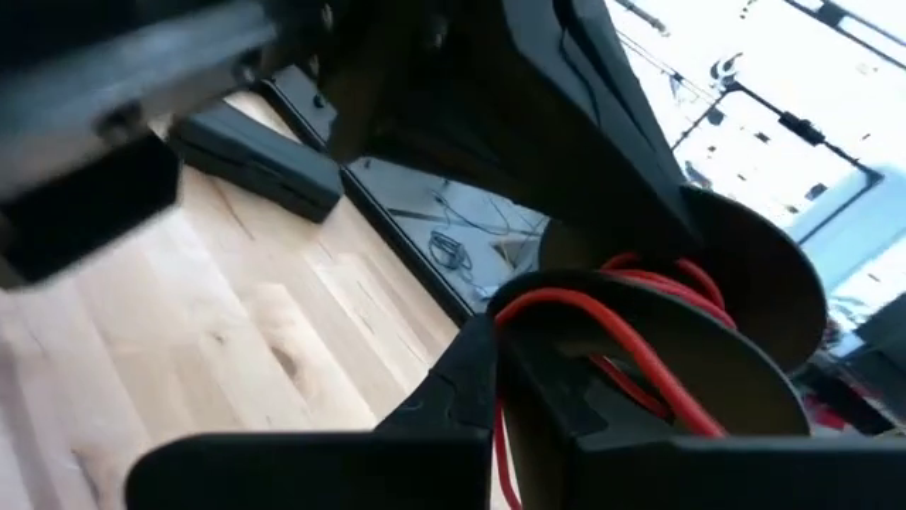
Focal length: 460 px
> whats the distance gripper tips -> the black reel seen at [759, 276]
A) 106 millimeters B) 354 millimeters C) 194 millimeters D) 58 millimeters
D
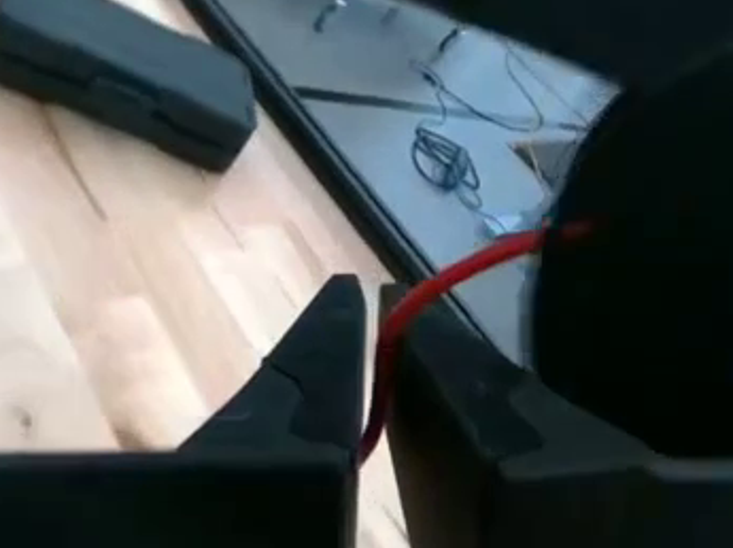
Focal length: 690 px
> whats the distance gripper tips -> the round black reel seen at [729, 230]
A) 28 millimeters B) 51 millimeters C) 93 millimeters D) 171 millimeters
B
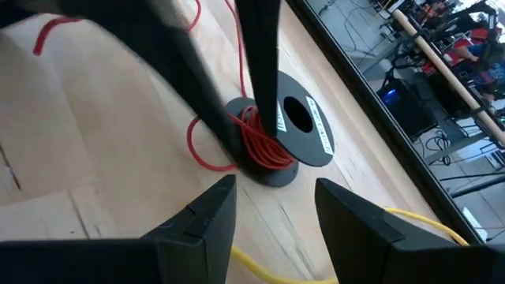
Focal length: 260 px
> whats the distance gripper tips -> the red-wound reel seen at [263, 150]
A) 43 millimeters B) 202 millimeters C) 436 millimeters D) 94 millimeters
A
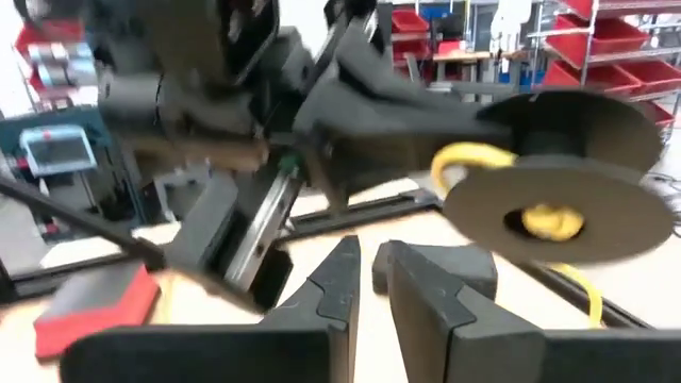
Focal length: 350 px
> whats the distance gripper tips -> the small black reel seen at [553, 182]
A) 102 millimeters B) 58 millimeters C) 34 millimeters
B
